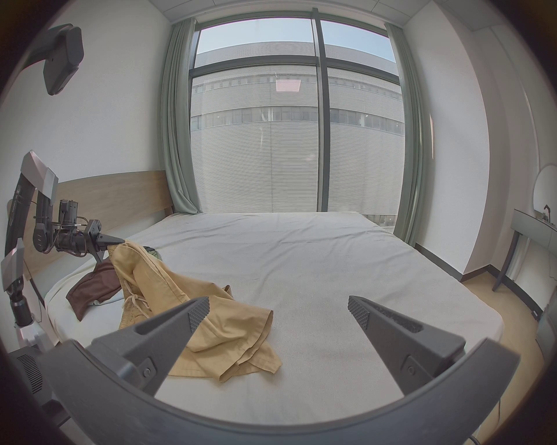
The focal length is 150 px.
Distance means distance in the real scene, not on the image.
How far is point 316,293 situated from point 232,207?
1358mm

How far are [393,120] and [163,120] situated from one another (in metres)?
2.40

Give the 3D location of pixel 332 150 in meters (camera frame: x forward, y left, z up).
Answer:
(1.323, -0.527, 0.699)

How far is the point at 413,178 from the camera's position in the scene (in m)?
1.20

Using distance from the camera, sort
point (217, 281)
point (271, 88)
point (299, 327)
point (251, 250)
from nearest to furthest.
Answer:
1. point (299, 327)
2. point (217, 281)
3. point (251, 250)
4. point (271, 88)

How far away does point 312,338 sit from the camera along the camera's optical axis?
0.972ft

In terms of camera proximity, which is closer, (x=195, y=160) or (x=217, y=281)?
(x=217, y=281)

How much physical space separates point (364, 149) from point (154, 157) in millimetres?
2141

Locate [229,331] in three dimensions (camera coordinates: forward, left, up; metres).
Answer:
(0.296, 0.114, -0.256)

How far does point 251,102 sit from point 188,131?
2.308ft

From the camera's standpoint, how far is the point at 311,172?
1.50 m

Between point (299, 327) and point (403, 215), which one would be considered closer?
point (299, 327)

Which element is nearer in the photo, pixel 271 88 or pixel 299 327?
pixel 299 327

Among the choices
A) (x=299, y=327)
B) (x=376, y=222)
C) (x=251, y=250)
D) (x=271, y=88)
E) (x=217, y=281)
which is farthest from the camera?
(x=376, y=222)

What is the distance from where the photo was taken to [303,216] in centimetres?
130.8

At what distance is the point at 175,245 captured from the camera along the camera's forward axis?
75.9 cm

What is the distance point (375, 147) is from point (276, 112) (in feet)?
3.54

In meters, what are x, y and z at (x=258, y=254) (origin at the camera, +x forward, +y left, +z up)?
(0.698, 0.091, -0.150)

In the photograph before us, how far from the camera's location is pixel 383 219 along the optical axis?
4.930 ft

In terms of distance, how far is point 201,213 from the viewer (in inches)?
58.83

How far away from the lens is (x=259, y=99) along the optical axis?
4.173ft

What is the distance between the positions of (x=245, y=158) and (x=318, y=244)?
1.17m

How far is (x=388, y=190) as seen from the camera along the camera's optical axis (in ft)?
4.62
